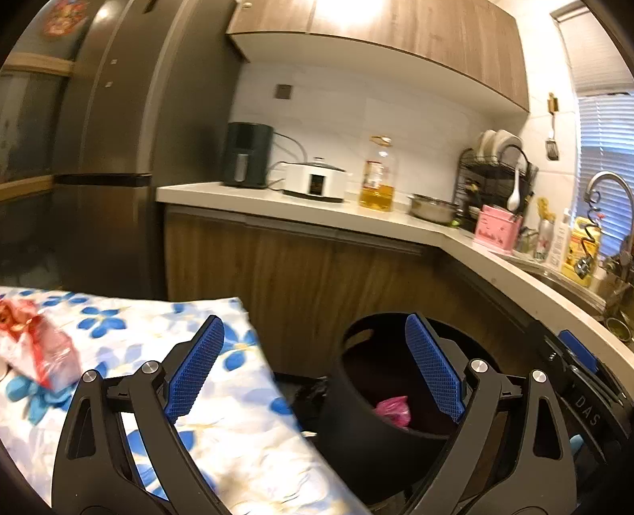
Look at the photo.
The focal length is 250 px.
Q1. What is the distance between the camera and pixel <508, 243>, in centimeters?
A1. The depth is 60.9 cm.

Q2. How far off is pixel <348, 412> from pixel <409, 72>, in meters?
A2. That's roughly 1.322 m.

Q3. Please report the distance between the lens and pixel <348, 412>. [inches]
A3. 7.8 in from the camera.

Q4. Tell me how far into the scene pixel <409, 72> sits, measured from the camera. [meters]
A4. Close to 0.876 m.

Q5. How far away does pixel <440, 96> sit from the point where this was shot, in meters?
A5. That's 1.041 m.

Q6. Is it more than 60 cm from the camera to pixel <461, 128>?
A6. Yes

